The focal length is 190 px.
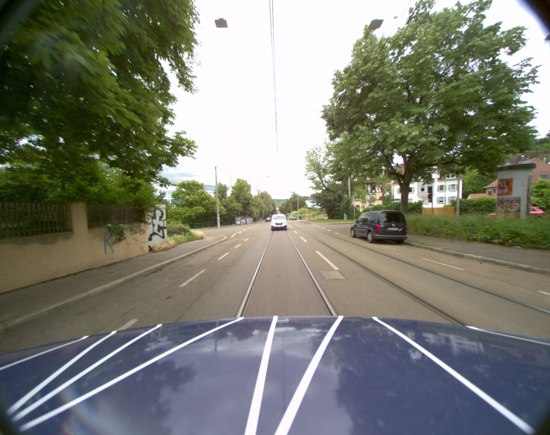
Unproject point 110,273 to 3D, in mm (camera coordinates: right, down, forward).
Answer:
(-5309, 1723, 6196)

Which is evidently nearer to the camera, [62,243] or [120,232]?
[62,243]

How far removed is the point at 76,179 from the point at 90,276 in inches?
140

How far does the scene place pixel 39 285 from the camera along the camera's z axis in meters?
4.75

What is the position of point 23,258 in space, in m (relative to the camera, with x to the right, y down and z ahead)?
(-5.80, 0.89, 4.43)

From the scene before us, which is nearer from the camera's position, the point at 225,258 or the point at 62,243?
the point at 62,243

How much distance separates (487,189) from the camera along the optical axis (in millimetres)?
53178

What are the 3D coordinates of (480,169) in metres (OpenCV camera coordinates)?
(15.73, -3.85, 14.86)

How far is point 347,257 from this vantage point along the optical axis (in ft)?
24.8

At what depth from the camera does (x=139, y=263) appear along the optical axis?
24.9ft

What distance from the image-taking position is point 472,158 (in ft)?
48.7

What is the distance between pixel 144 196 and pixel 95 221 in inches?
86.2

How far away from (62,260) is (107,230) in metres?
1.64

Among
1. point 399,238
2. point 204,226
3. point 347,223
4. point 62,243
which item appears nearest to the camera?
point 62,243

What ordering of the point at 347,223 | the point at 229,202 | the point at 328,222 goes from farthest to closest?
the point at 229,202 → the point at 328,222 → the point at 347,223

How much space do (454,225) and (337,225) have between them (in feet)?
59.7

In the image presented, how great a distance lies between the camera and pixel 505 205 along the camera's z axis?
12.3 meters

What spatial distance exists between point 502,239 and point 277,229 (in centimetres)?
1883

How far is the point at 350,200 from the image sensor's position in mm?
34034

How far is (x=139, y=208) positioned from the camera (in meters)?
8.19

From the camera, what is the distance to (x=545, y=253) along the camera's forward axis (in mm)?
6498

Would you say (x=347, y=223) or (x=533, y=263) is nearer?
(x=533, y=263)

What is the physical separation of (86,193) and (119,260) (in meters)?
3.10
